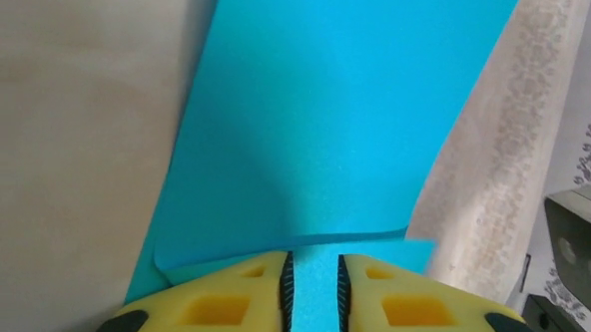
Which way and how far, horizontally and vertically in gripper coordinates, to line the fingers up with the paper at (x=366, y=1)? right by 0.012 m and up by 0.058 m
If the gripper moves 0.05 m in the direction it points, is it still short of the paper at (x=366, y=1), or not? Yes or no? no
